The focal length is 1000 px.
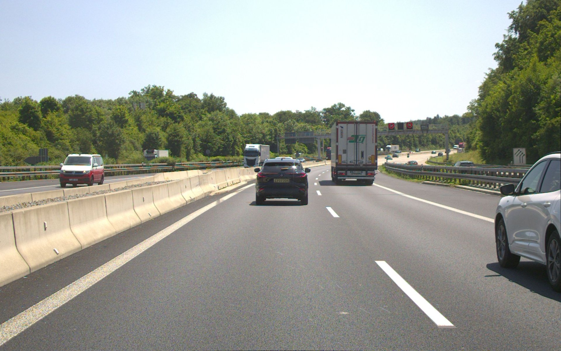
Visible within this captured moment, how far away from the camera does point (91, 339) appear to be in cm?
847

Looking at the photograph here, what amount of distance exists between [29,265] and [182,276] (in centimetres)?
197

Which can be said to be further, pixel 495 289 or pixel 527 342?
pixel 495 289

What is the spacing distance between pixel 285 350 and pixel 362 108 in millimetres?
53692

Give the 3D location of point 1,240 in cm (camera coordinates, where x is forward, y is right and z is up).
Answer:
(1232, -341, -84)

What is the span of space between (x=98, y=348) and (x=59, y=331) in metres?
0.96

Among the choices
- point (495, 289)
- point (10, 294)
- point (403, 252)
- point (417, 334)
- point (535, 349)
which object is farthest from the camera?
point (403, 252)

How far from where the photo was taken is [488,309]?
1053cm

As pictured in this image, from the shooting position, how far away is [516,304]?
10.8 meters

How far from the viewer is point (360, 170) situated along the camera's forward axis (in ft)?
201

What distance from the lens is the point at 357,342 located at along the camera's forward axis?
27.8 feet

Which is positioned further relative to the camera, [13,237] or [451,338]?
[13,237]

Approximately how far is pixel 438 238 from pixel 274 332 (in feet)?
36.9

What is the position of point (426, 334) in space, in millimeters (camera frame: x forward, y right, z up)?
(8883, 1309, -1429)

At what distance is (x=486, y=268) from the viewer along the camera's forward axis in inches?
567

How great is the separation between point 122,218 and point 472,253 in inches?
306

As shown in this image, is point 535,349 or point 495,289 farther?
point 495,289

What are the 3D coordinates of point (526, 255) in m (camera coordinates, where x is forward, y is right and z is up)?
(13.23, 3.28, -1.09)

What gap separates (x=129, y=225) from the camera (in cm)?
2105

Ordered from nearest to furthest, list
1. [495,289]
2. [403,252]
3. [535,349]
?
[535,349] → [495,289] → [403,252]

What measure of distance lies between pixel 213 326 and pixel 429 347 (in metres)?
2.12

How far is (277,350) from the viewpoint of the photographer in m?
8.13

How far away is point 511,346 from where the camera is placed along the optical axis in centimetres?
843
